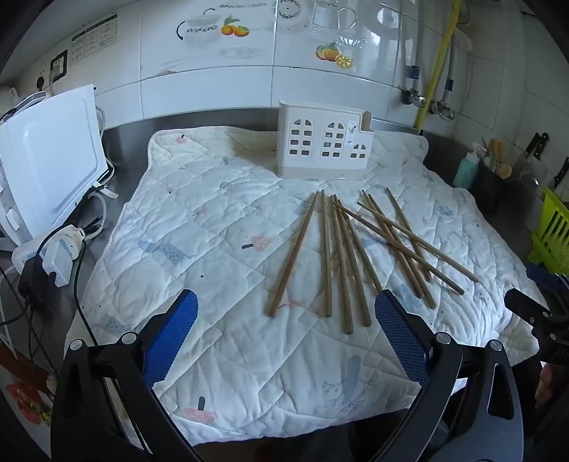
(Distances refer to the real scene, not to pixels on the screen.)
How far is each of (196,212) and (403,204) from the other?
1.217 feet

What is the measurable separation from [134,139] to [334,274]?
0.565 m

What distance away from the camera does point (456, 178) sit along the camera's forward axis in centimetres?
51.8

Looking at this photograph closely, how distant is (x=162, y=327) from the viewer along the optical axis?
2.83 inches

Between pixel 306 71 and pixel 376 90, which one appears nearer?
pixel 306 71

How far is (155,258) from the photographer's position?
0.234 metres

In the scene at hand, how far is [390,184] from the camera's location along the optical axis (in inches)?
17.21

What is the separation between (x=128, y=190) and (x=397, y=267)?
512mm

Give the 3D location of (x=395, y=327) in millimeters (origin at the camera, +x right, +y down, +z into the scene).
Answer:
(49, 43, 82)

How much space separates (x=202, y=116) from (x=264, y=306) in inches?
17.77

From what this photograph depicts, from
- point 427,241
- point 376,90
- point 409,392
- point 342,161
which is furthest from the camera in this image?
point 376,90

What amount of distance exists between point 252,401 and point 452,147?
875 millimetres

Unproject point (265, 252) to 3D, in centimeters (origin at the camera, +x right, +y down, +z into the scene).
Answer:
(-2.3, 2.5, 26.1)

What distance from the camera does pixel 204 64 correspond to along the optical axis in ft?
1.222

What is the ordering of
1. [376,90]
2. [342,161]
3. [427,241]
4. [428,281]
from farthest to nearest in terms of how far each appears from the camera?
[376,90]
[342,161]
[427,241]
[428,281]

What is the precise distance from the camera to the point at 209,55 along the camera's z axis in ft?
1.181

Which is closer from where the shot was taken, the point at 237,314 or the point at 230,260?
the point at 237,314

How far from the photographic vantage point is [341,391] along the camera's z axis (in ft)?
0.468

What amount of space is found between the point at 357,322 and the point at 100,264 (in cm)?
31.7

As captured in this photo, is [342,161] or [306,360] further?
[342,161]

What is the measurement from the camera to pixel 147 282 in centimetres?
20.7

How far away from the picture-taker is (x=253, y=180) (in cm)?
39.5

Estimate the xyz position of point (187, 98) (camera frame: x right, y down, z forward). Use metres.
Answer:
(-0.234, -0.317, 0.419)
